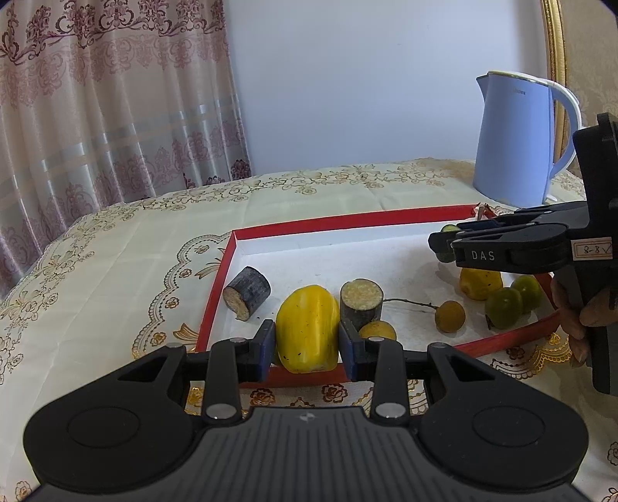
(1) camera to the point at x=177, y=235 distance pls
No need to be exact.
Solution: Around 41 centimetres.
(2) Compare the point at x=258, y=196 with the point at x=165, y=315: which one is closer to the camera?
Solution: Closer: the point at x=165, y=315
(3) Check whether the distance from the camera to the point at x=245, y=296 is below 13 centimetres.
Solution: no
